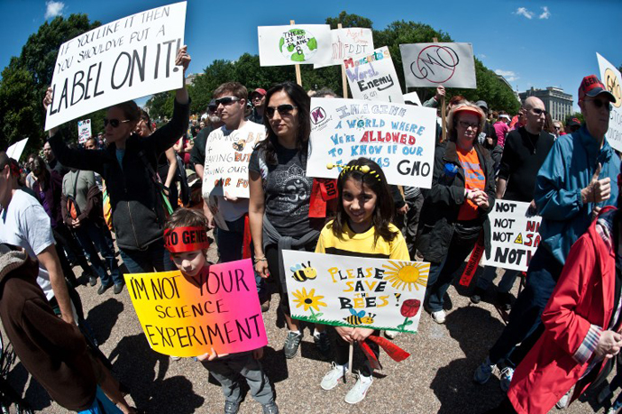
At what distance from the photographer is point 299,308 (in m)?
2.37

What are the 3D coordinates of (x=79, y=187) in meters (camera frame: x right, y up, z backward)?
(-3.40, 0.29, -4.94)

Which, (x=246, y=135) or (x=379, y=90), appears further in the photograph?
(x=379, y=90)

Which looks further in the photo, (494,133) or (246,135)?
(494,133)

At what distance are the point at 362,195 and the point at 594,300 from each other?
4.30 feet

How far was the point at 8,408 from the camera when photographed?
2369 millimetres

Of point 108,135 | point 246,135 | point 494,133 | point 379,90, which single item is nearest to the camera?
point 108,135

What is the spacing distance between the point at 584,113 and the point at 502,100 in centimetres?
6000

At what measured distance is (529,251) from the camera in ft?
11.8

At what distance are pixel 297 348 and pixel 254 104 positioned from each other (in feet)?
14.2

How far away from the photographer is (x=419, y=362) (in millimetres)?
3096

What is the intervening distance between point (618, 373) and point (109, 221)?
5.07m

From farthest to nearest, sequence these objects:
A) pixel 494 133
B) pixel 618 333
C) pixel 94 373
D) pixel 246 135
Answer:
pixel 494 133 > pixel 246 135 > pixel 94 373 > pixel 618 333

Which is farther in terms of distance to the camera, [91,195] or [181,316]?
[91,195]

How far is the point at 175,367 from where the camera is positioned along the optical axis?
3262 millimetres

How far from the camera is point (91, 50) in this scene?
265 centimetres

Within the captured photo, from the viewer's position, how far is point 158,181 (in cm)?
296

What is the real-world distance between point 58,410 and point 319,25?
18.4 ft

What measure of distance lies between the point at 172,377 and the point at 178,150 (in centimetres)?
495

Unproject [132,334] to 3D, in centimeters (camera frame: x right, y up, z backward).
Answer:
(-206, -147, -388)

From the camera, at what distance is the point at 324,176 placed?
2752 millimetres

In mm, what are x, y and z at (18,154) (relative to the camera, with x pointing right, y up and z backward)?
(-2985, 534, -3428)

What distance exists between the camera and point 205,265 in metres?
2.31
